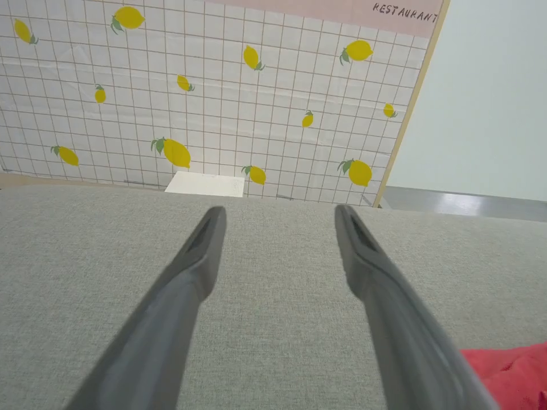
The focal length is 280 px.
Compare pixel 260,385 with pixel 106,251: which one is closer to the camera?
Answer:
pixel 260,385
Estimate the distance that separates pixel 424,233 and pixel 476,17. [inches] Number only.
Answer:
35.1
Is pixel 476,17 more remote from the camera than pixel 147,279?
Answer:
yes
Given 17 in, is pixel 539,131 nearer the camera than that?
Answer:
no
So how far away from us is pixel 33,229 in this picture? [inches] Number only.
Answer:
11.3
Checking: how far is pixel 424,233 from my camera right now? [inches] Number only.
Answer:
14.6
